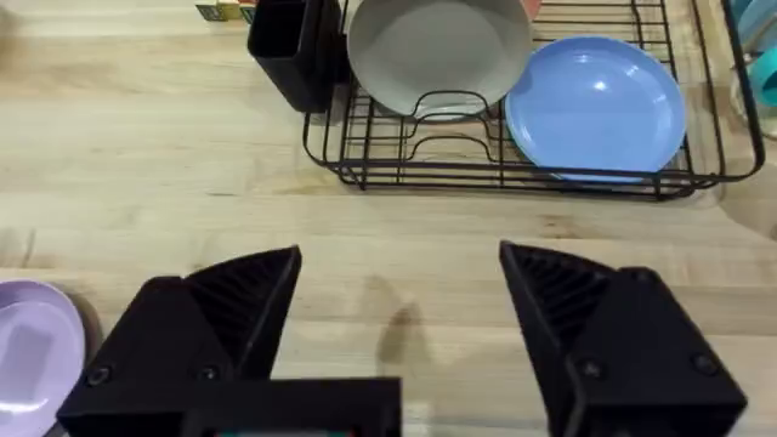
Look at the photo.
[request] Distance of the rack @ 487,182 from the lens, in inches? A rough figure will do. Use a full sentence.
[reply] The distance from the camera to the rack @ 487,182 is 19 in.
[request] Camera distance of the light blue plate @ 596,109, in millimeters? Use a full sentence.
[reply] From the lens, the light blue plate @ 596,109 is about 476 mm away.
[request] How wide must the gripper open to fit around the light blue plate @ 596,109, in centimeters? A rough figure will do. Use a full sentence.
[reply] The true width of the light blue plate @ 596,109 is 18 cm.
